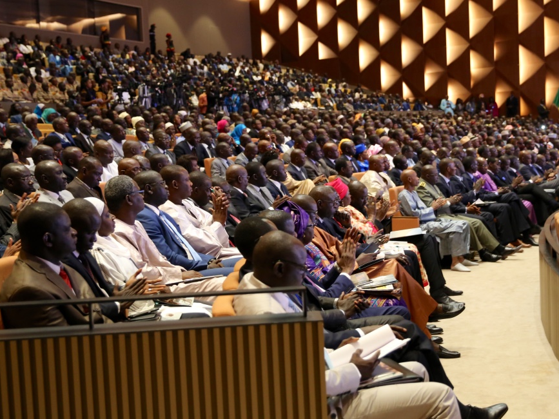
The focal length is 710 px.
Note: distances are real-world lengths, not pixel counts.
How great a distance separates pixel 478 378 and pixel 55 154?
14.2ft

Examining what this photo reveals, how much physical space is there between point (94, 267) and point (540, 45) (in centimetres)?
2023

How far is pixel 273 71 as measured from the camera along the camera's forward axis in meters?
20.9

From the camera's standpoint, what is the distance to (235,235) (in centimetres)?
300

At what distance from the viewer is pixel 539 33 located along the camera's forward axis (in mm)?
20584

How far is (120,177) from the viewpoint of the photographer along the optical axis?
146 inches

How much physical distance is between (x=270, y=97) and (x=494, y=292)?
10.6 meters

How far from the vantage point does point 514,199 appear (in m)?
7.39

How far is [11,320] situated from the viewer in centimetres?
217

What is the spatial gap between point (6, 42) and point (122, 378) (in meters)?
15.3

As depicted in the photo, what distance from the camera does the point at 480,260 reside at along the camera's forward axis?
6.61m

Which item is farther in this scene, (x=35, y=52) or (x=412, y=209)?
(x=35, y=52)

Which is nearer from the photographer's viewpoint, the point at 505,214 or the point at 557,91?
the point at 505,214

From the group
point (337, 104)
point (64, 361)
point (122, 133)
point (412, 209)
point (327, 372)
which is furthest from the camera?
point (337, 104)

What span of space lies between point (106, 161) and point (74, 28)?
14.3 m

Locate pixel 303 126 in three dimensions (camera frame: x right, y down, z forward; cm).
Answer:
(38, -131, 1111)

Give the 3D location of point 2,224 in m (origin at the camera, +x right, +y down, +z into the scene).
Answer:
(-1.61, 0.08, 4.20)

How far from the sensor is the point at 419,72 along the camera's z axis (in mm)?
22821

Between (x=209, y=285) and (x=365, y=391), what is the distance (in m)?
1.46

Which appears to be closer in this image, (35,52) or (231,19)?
(35,52)

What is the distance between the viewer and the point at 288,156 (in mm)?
7909

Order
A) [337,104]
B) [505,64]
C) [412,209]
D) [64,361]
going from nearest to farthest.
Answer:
[64,361]
[412,209]
[337,104]
[505,64]

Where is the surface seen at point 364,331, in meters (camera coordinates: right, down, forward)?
(0.34, 0.48, 2.79)
